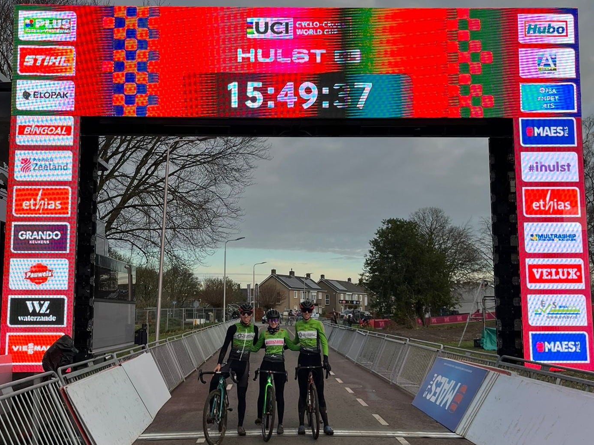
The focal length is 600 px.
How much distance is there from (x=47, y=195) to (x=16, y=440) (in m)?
6.47

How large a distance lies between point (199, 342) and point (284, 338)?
1278 cm

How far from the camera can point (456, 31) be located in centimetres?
1183

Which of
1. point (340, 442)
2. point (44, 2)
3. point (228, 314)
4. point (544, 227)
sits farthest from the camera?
point (228, 314)

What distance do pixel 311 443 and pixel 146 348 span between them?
510 cm

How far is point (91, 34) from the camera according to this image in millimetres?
11613

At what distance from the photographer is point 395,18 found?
38.9 ft

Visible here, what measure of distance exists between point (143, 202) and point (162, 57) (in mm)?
17851

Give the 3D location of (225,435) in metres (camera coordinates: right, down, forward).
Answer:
(-1.05, 3.12, 8.73)

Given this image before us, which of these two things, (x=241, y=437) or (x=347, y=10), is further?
(x=347, y=10)

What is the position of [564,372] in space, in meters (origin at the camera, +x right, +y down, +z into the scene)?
(5.37, 3.02, 12.11)

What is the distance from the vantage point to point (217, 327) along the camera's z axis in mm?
30110

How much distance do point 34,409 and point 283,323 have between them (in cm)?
6044

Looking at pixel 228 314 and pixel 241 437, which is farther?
pixel 228 314

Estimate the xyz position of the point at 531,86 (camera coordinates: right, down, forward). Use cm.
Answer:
(456, -265, 1172)

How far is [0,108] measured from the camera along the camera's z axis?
11.8m

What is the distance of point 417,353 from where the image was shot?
13.9m

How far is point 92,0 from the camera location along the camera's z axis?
1033 inches

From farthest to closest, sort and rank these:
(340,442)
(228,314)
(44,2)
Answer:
1. (228,314)
2. (44,2)
3. (340,442)

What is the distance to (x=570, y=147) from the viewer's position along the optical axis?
11558mm

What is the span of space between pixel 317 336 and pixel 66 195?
5.60 metres

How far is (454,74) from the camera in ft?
38.6
